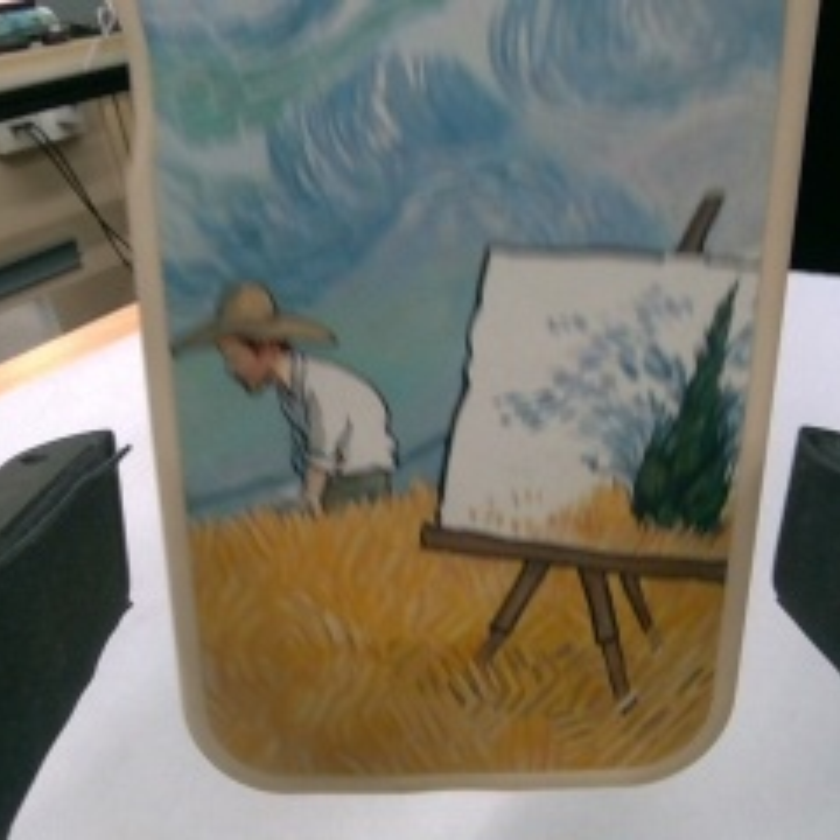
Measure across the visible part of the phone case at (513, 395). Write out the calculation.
Actual span ≈ 6.6 cm
Edge pixels: (152, 395), (768, 395)
Span in the image = 768 - 152 = 616 px
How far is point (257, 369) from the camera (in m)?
0.080
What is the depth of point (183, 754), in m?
0.206
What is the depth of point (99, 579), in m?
0.101
